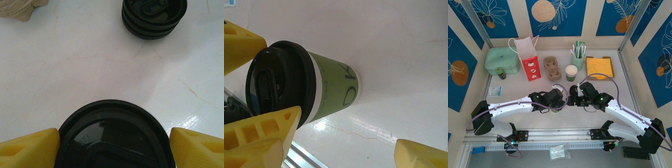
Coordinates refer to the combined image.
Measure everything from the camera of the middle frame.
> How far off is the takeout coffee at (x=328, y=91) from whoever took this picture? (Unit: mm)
159 mm
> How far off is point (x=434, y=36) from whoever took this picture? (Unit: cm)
18.1 cm
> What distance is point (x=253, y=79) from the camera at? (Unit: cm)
15.8 cm
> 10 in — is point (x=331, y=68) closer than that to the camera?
yes
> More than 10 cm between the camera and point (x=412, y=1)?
yes
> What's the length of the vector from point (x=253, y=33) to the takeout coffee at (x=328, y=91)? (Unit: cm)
8.8 cm
